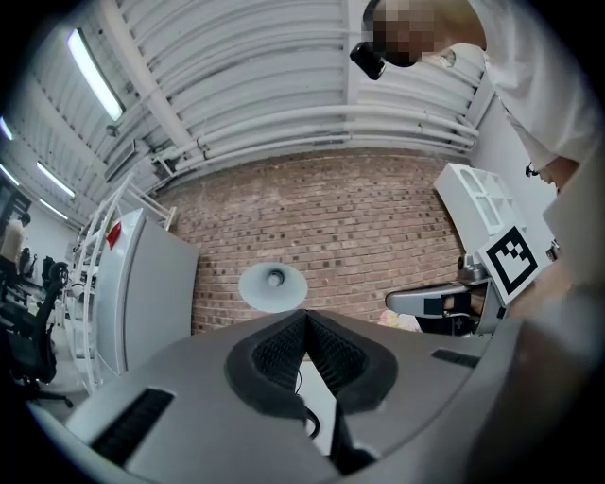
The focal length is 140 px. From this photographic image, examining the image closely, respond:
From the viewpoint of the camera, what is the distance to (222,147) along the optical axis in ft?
3.90

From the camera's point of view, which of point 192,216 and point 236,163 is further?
point 236,163

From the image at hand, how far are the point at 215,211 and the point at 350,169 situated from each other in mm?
1335

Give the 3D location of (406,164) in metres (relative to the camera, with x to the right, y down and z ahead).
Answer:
(1.085, -0.808, 1.232)

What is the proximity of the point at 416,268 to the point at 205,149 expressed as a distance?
2241 millimetres

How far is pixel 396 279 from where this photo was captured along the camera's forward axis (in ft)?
2.67

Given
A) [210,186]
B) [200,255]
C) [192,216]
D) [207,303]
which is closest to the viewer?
[207,303]

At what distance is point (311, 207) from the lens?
1097mm

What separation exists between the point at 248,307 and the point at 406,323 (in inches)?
34.13

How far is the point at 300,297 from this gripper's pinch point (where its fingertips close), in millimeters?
193

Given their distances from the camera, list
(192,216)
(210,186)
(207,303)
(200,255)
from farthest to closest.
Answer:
(210,186), (192,216), (200,255), (207,303)

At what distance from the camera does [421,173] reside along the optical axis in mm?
1166

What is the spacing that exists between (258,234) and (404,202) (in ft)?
3.97

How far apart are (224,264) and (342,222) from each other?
93.2cm

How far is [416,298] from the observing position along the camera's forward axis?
0.14 meters

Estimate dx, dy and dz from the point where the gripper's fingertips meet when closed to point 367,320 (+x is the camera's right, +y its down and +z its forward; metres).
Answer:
(0.357, 0.430, 0.628)

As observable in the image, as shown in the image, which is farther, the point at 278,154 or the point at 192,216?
the point at 278,154

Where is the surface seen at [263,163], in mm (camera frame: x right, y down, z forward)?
(-459, -832, 1411)

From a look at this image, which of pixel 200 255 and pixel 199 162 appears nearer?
pixel 200 255

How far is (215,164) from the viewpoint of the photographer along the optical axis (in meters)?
1.54

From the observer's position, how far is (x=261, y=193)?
47.98 inches

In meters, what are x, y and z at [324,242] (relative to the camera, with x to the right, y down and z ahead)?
(0.132, 0.021, 0.968)

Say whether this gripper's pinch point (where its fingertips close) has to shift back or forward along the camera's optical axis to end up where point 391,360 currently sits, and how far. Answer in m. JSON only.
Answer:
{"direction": "back", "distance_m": 0.065}

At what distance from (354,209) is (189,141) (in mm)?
2085

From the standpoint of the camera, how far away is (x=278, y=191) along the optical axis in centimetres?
120.4

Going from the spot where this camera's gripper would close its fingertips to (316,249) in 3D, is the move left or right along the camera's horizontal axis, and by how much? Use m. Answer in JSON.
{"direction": "right", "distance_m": 0.065}

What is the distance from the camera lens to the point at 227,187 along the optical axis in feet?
4.32
